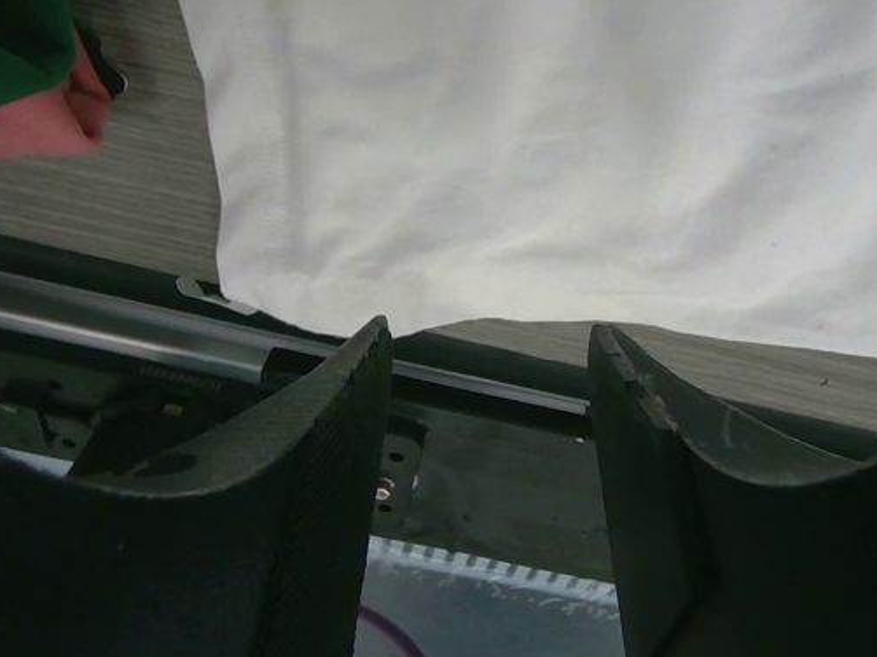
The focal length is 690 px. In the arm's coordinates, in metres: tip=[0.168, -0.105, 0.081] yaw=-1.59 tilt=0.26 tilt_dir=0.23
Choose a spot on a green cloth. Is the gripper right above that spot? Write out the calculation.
Green cloth: pixel (13, 49)
Spot straight below the gripper: (512, 173)
Offset right in the image: about -0.100 m
Offset up in the image: about 0.054 m
Image right, in the arm's axes = (cos(yaw), sin(yaw)) = (cos(-1.59), sin(-1.59)) = (-0.019, -1.000)
Image up, in the arm's axes = (-sin(yaw), cos(yaw)) = (1.000, -0.019)
Move = offset right * image right + offset up * image up = -0.100 * (-0.019, -1.000) + 0.054 * (1.000, -0.019) = (0.056, 0.099) m
Target = tip + move = (0.168, -0.105) + (0.056, 0.099) = (0.224, -0.006) m
Distance to move = sqrt(0.056^2 + 0.099^2) = 0.114 m
Lined up (within 0.02 m)? 0.114 >= 0.02, so no
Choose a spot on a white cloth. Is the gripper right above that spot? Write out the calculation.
White cloth: pixel (704, 82)
Spot straight below the gripper: (512, 173)
Offset right in the image: about 0.052 m
Offset up in the image: about 0.032 m
Image right, in the arm's axes = (cos(yaw), sin(yaw)) = (cos(-1.59), sin(-1.59)) = (-0.019, -1.000)
Image up, in the arm's axes = (-sin(yaw), cos(yaw)) = (1.000, -0.019)
Move = offset right * image right + offset up * image up = 0.052 * (-0.019, -1.000) + 0.032 * (1.000, -0.019) = (0.031, -0.053) m
Target = tip + move = (0.168, -0.105) + (0.031, -0.053) = (0.199, -0.158) m
Distance to move = sqrt(0.031^2 + (-0.053)^2) = 0.061 m
Lined up (within 0.02 m)? 0.061 >= 0.02, so no
